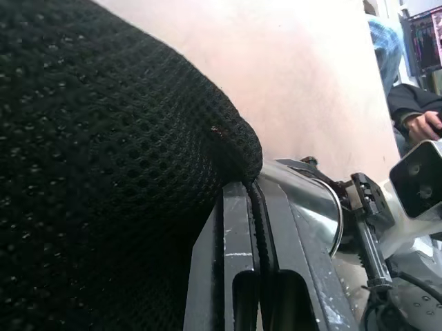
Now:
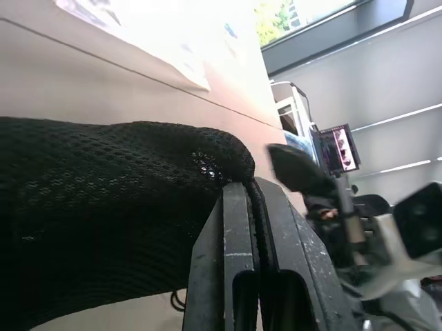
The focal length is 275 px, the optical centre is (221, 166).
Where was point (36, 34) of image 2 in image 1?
out of view
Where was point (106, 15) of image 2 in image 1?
out of view
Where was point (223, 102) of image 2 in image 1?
out of view
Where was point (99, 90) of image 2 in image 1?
out of view
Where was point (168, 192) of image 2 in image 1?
moved
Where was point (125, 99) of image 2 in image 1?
out of view
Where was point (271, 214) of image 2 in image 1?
on the gripper
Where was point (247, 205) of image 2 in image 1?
on the gripper
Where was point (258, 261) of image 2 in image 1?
on the gripper
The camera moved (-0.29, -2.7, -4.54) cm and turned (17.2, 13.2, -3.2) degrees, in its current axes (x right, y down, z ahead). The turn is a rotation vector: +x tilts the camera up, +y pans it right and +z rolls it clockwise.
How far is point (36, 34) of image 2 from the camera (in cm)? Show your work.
Match in image 1: out of view, so can't triangulate
Estimated depth ≈ 15.6 cm
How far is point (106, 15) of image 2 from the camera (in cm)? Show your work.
Match in image 1: out of view, so can't triangulate
Estimated depth ≈ 19.5 cm
